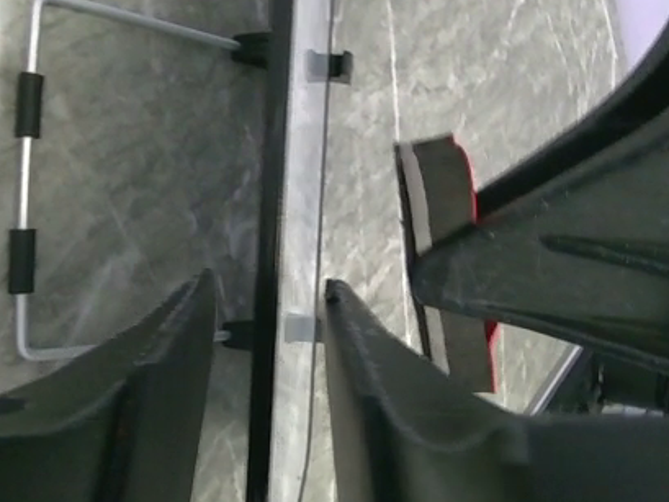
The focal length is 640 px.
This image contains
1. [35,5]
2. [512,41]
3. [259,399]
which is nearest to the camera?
[259,399]

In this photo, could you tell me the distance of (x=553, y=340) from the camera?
24.19 inches

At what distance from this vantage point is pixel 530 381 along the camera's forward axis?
23.00 inches

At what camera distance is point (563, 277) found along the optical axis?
0.165 meters

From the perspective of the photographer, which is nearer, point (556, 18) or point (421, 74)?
point (421, 74)

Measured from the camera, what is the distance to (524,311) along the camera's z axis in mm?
170

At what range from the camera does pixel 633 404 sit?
0.637 meters

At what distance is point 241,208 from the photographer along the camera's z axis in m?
0.338

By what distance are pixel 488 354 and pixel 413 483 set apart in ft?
0.441

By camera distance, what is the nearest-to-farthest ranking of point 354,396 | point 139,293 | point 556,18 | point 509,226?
point 354,396
point 509,226
point 139,293
point 556,18

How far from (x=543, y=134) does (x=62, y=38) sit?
0.446m

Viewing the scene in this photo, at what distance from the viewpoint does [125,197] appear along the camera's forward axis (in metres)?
0.288

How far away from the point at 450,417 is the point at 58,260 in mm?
232

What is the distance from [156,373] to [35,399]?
0.018 metres

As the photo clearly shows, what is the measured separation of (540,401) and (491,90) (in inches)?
11.16

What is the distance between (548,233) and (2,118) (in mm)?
210

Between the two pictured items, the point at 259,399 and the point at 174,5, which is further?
the point at 174,5

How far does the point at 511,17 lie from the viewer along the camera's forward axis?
0.537 metres

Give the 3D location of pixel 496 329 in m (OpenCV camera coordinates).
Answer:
(0.044, 0.021, 0.180)

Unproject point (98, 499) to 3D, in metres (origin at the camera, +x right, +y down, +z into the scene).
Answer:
(-0.024, 0.026, 0.066)

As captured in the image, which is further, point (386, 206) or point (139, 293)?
point (386, 206)

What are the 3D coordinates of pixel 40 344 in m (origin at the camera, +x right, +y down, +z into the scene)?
(-0.124, 0.039, 0.263)

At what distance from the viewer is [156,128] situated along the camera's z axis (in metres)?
0.297
